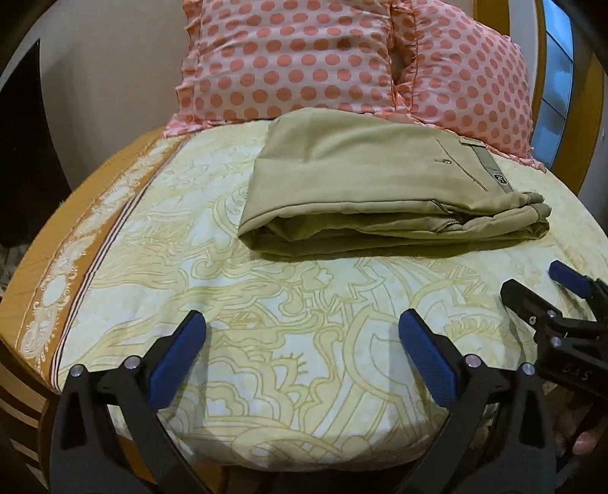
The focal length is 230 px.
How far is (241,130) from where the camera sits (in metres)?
0.35

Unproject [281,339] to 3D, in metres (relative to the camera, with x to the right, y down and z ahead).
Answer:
(-0.011, 0.045, 0.109)

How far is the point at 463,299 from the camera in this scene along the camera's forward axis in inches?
4.73

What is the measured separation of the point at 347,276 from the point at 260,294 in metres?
0.05

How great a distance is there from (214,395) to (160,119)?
2.239 ft

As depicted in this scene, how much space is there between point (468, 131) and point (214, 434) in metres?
0.62

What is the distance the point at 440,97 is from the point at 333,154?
376 mm

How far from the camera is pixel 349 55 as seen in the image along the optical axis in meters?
0.33

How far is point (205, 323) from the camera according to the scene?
109 millimetres

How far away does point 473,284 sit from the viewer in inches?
5.02

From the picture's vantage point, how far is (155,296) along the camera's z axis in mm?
121

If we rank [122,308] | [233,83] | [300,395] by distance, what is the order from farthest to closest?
[233,83] → [122,308] → [300,395]

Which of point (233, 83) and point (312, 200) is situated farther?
point (233, 83)

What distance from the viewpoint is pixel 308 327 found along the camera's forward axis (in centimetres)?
11.4

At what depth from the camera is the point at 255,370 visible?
0.319 feet

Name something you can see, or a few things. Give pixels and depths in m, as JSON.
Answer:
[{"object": "khaki pants", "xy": [380, 190], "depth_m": 0.138}]

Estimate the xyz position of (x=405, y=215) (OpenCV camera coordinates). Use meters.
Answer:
(0.063, -0.021, 0.134)

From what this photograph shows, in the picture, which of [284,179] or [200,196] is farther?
[200,196]
